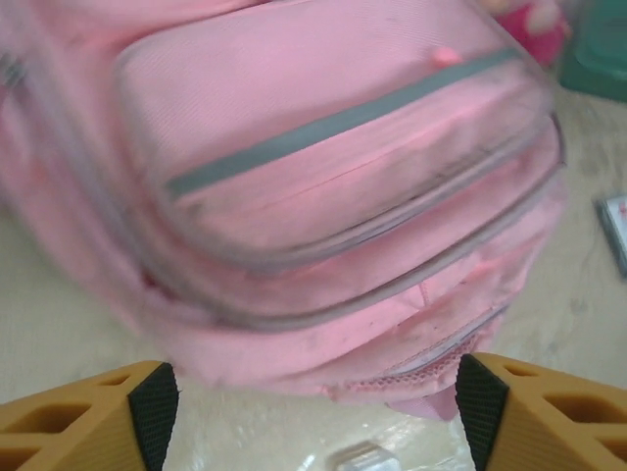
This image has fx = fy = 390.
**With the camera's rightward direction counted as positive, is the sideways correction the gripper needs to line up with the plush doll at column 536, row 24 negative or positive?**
positive

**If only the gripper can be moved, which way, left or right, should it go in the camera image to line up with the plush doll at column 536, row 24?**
right

